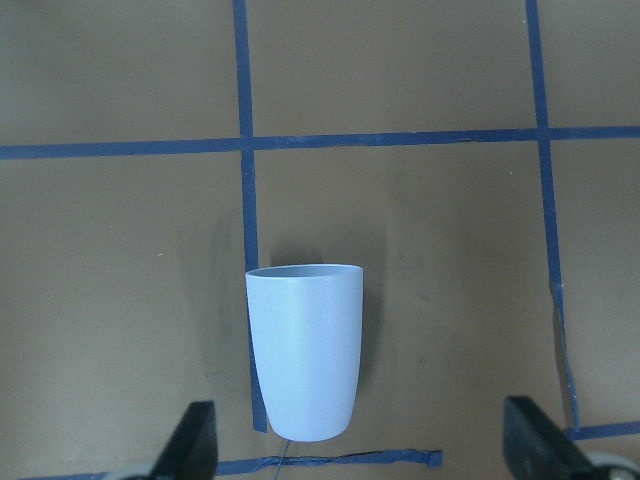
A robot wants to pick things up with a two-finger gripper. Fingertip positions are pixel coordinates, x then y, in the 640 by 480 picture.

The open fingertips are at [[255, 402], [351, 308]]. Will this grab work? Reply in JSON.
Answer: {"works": false, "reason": "finger_hits_object"}

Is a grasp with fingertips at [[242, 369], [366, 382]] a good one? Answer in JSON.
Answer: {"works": true}

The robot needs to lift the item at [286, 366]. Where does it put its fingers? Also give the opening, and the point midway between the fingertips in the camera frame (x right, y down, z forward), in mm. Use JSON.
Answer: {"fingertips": [[238, 356], [374, 348]], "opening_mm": 90, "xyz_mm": [-9, 73, 306]}

